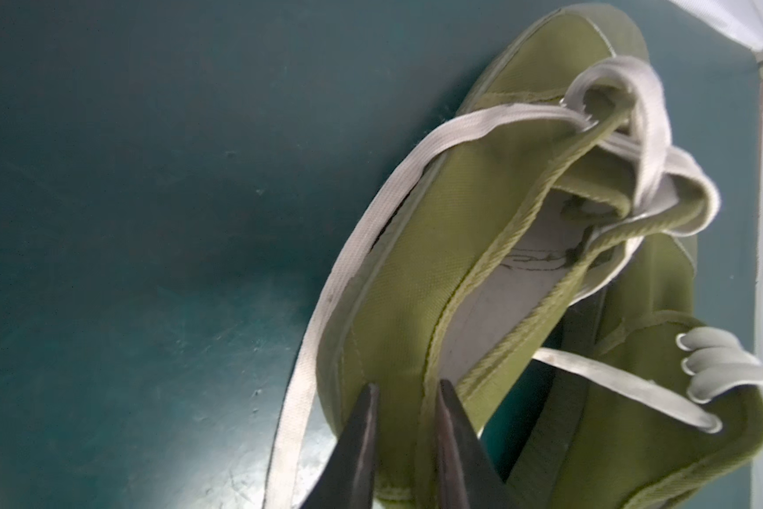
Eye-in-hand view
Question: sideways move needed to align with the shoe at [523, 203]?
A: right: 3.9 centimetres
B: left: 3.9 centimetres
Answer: A

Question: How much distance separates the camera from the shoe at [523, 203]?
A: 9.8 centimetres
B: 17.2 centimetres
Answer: A

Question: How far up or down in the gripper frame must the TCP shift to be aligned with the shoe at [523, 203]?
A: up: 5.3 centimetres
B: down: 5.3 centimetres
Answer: A

